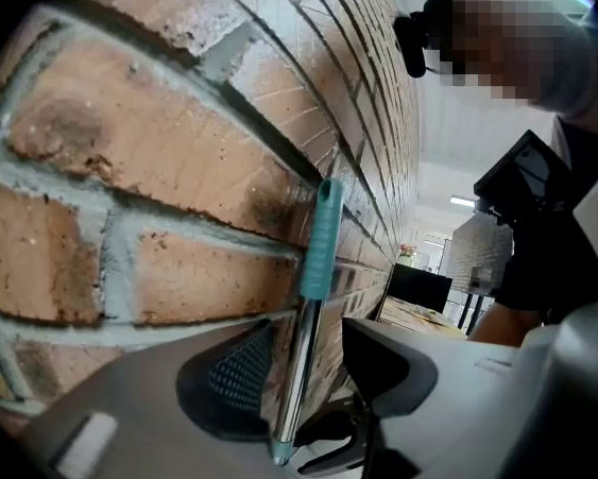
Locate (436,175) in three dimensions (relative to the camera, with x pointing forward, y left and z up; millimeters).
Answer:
(2318, -2570, 1228)

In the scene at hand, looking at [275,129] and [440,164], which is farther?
[440,164]

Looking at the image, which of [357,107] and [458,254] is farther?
[458,254]

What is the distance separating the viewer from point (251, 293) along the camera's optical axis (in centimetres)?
10.5

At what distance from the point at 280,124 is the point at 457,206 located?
4655 mm

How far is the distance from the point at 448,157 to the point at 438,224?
332.2 centimetres

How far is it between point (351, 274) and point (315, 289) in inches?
7.69

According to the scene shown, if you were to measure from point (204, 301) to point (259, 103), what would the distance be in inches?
4.56

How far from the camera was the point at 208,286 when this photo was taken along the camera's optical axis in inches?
3.20

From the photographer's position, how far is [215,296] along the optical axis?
85 millimetres

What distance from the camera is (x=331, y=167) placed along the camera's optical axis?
0.475ft

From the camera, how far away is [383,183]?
313 mm

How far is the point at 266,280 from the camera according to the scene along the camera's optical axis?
11.3 centimetres

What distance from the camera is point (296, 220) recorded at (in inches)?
4.88

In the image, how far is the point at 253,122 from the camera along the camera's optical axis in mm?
76

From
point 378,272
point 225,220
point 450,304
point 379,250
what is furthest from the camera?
point 450,304

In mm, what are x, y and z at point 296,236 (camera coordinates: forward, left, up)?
(128, 2, 3)

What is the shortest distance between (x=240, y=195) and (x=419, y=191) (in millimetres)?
4297

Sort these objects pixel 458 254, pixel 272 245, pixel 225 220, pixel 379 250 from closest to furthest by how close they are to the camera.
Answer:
pixel 225 220 → pixel 272 245 → pixel 379 250 → pixel 458 254

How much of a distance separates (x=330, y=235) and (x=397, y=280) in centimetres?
113.6

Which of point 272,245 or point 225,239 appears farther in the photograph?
point 272,245

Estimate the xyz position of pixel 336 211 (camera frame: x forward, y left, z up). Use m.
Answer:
(0.098, -0.023, 0.017)

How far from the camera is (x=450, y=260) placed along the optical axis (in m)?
1.518
